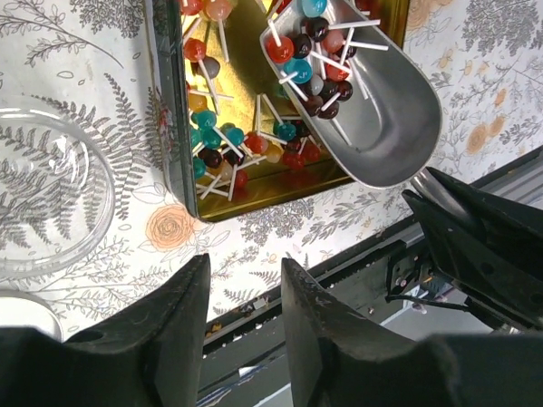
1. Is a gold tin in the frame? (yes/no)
yes
